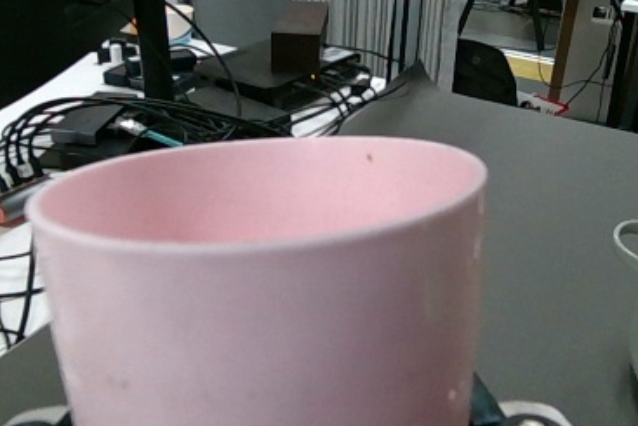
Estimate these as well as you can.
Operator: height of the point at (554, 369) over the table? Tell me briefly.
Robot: Measured up from the table, the point at (554, 369) is at 0cm.
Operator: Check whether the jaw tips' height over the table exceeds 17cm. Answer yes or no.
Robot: Yes
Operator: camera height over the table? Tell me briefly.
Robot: The lens's height over the table is 43cm.
